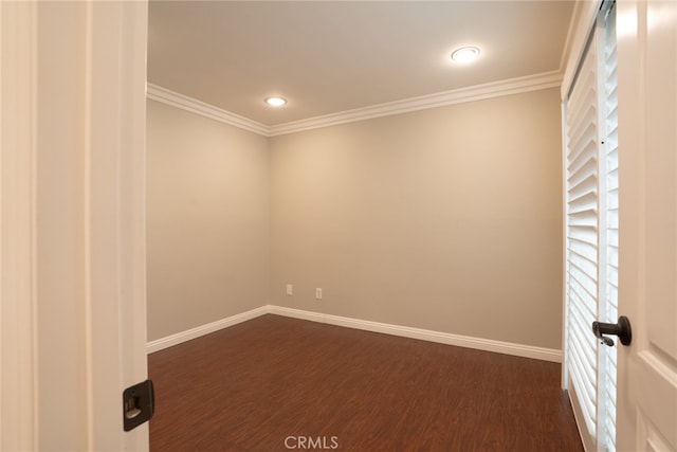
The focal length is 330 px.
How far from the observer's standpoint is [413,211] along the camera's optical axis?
340 cm

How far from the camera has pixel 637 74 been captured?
0.80 m

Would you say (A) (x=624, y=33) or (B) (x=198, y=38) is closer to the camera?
(A) (x=624, y=33)

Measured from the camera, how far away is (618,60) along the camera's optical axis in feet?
3.02

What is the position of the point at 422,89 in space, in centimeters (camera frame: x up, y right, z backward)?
(130, 80, -312)

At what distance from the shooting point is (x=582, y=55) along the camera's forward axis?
5.51 ft

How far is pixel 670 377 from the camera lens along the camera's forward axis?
65 centimetres

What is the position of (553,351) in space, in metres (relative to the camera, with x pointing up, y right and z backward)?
(-1.08, 1.84, -2.80)

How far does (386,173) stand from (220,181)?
1.87 metres

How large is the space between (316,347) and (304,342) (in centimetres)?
19

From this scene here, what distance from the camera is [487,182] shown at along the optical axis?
3.05 meters

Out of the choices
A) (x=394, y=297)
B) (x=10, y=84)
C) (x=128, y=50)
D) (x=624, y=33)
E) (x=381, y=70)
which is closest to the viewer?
(x=10, y=84)

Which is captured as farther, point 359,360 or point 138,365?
point 359,360

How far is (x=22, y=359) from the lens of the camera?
0.40 metres

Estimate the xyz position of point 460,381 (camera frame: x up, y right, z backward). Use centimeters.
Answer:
(-119, 93, -249)

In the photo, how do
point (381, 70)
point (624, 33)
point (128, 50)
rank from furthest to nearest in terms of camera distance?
point (381, 70) → point (624, 33) → point (128, 50)

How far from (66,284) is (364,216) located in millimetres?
3325

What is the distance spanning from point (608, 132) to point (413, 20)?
1356 mm

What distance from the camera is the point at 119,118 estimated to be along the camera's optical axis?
0.49 meters

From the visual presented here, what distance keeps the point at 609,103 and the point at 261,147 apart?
366 centimetres

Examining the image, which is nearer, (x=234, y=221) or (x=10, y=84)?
(x=10, y=84)

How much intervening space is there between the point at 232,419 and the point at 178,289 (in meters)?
1.64

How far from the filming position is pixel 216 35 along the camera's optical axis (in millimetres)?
2211
